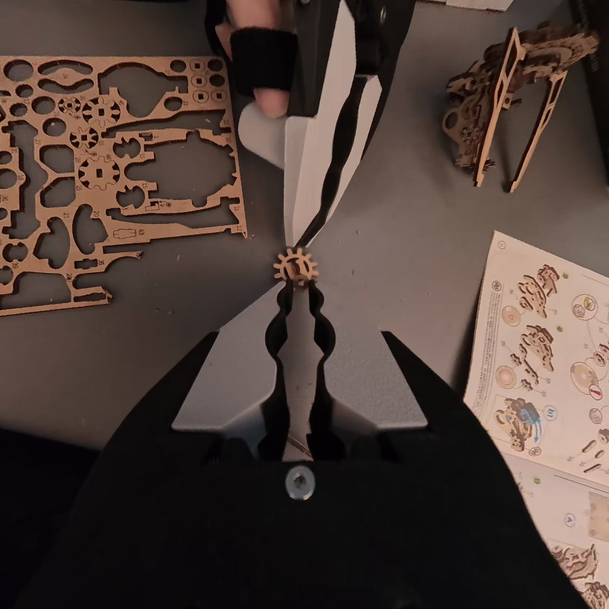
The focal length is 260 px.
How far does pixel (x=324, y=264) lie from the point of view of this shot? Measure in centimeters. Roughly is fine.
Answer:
The range from the camera to pixel (x=324, y=264) is 17 cm.
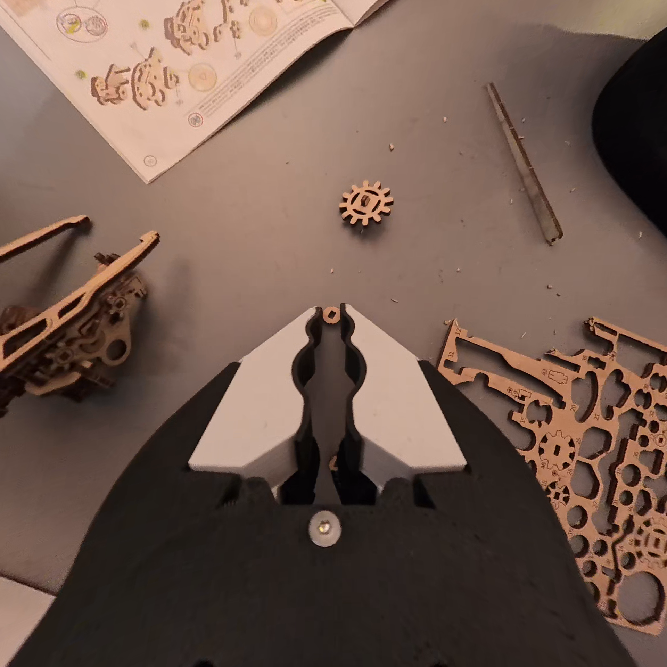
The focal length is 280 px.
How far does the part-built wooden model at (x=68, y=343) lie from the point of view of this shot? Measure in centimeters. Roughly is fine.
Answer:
The range from the camera to the part-built wooden model at (x=68, y=343) is 11 cm.
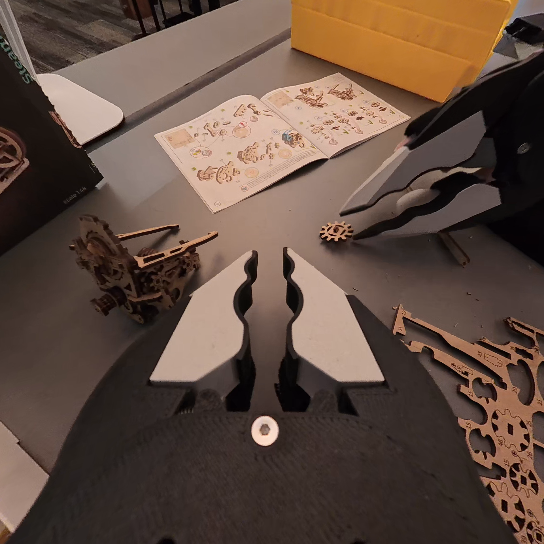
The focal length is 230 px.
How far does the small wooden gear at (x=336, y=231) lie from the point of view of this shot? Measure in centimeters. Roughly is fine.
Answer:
The range from the camera to the small wooden gear at (x=336, y=231) is 21 cm.
